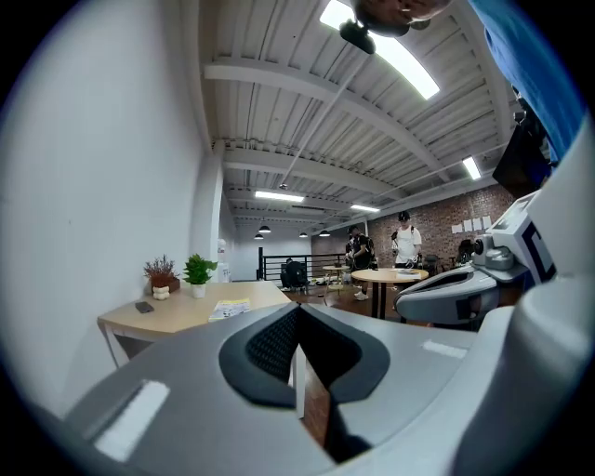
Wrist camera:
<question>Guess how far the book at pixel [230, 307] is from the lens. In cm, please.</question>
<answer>66.3 cm</answer>
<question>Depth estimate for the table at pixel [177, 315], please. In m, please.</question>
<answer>0.485 m</answer>
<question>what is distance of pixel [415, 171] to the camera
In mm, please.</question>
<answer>2836 mm</answer>
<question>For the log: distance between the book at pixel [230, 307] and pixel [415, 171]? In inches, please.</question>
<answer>181.7 in</answer>
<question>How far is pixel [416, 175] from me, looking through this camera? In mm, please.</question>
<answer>2992 mm</answer>
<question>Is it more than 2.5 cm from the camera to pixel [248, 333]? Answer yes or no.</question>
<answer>yes</answer>
